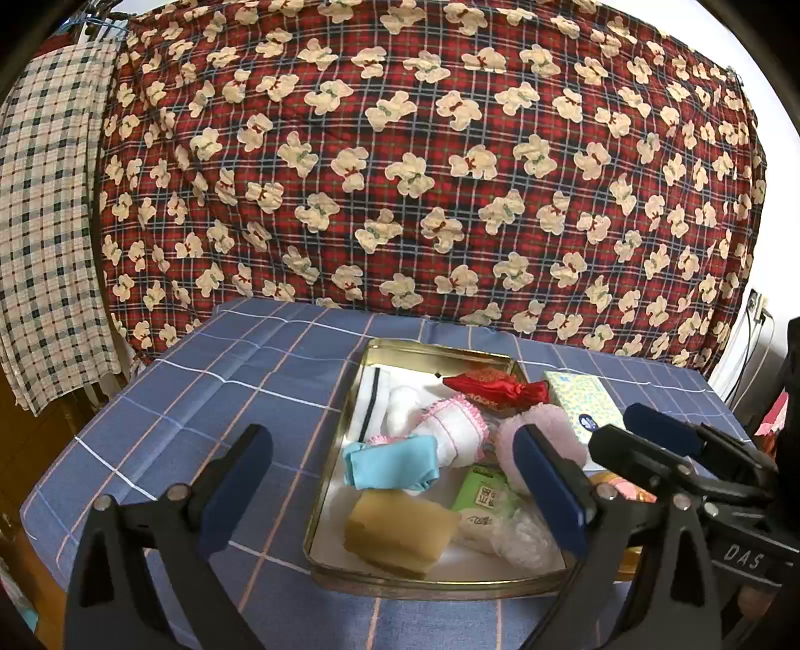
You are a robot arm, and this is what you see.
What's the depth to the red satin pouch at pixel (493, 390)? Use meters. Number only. 0.294
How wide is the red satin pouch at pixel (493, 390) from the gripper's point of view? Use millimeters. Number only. 41
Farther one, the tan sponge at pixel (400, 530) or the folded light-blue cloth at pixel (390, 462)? folded light-blue cloth
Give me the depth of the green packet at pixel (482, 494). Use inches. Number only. 8.3
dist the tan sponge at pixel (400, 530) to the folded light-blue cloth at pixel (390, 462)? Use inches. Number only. 1.9
